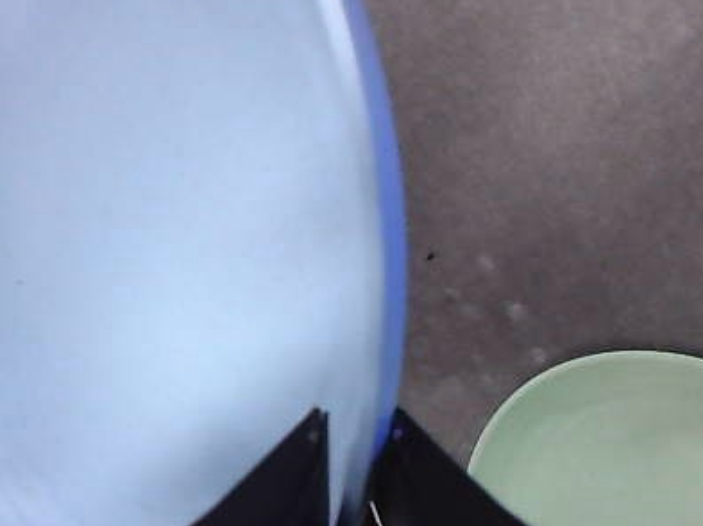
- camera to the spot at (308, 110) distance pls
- 143 mm
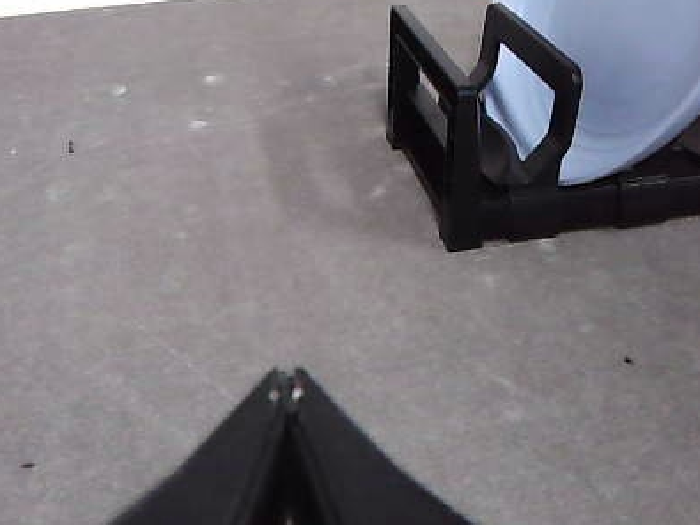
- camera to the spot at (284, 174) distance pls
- 430 mm
